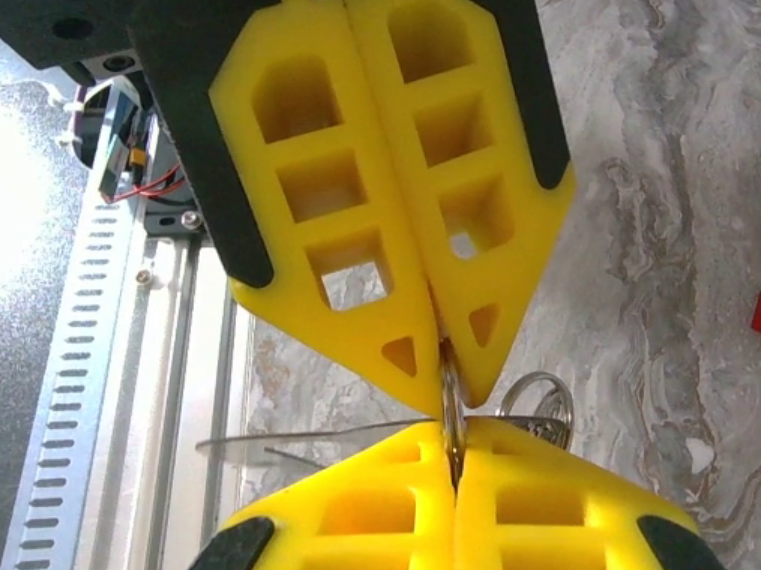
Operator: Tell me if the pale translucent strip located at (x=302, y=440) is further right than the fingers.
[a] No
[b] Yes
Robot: [a]
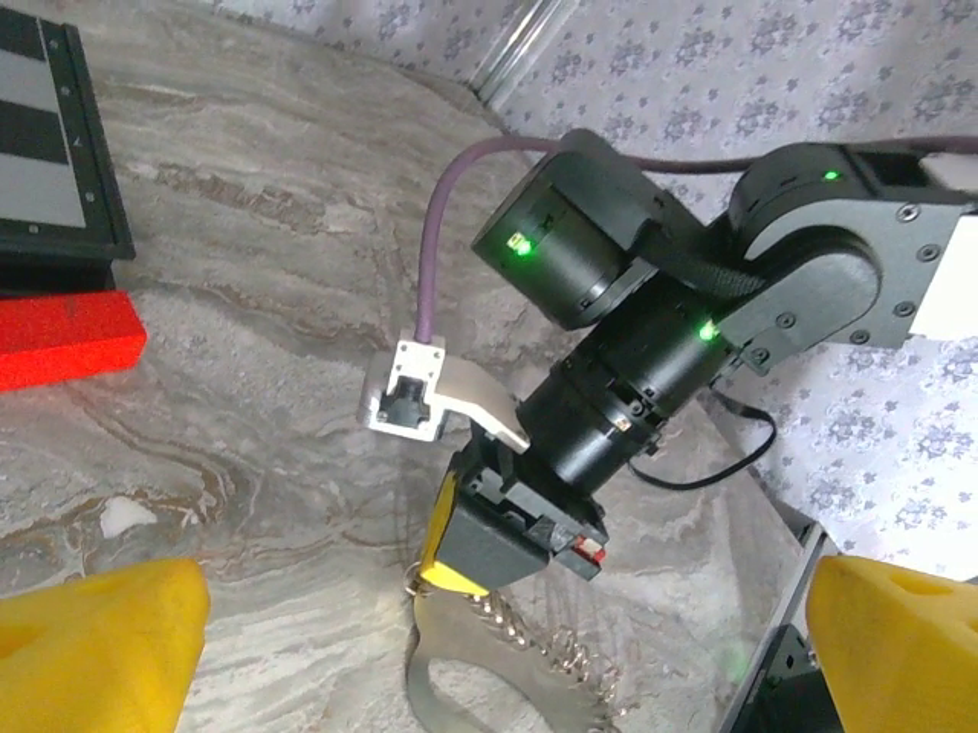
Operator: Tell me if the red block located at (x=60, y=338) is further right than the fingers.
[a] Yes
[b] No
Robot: [b]
